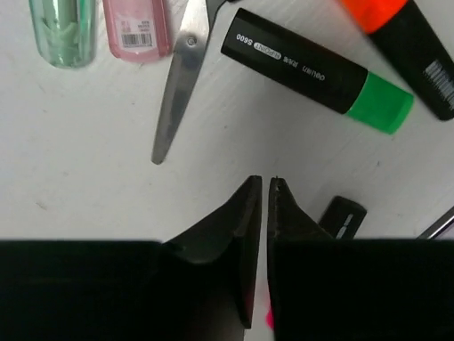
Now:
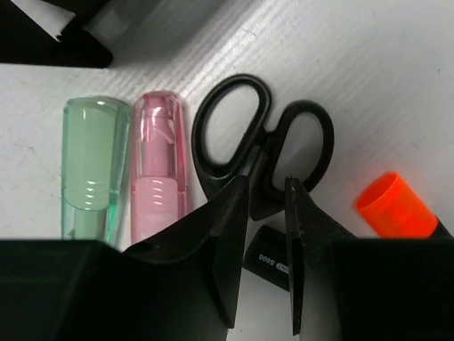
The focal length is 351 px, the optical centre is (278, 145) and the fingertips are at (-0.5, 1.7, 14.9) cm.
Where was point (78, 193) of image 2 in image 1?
out of view
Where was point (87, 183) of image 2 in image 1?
out of view
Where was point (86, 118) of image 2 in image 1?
out of view
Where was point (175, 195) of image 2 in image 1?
out of view
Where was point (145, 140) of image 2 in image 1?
out of view
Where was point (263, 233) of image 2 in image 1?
[239, 13]
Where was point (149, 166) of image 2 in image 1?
out of view
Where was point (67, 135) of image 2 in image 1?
out of view
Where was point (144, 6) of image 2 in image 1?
out of view
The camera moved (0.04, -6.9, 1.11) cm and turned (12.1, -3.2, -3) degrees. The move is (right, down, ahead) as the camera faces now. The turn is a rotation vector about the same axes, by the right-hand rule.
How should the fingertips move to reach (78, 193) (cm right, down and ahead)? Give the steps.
In image 1: out of view, so can't triangulate
Depth by eye ≈ 15.3 cm
Right of the camera = (x − centre x) × depth ÷ focal length = (78 − 278) × 15.3 ÷ 351 = -8.7 cm
Down from the camera = (y − centre y) × depth ÷ focal length = (193 − 145) × 15.3 ÷ 351 = 2.1 cm
From the fingertips = (right, down, depth) − fingertips = (-8.7, 2.1, 15.3) − (-0.5, 1.7, 14.9) = (-8.2, 0.4, 0.4) cm
Is that point where the fingertips would close? no
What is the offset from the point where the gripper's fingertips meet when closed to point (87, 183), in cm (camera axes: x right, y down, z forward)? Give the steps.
In image 1: out of view, so can't triangulate
Depth by eye ≈ 15.3 cm
Right of the camera = (x − centre x) × depth ÷ focal length = (87 − 278) × 15.3 ÷ 351 = -8.3 cm
Down from the camera = (y − centre y) × depth ÷ focal length = (183 − 145) × 15.3 ÷ 351 = 1.7 cm
From the fingertips = (right, down, depth) − fingertips = (-8.3, 1.7, 15.3) − (-0.5, 1.7, 14.9) = (-7.8, 0.0, 0.4) cm
Is that point where the fingertips would close? no
